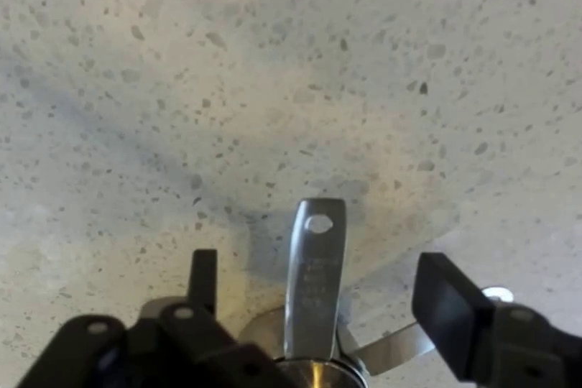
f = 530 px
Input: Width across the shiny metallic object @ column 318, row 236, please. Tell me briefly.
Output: The shiny metallic object @ column 318, row 236 is roughly 1.9cm across.
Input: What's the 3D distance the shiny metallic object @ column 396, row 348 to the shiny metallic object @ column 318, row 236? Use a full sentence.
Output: distance from the shiny metallic object @ column 396, row 348 to the shiny metallic object @ column 318, row 236 is roughly 7.3cm
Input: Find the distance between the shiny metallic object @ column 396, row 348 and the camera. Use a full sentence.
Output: From the viewpoint of this photo, the shiny metallic object @ column 396, row 348 is 21.7cm away.
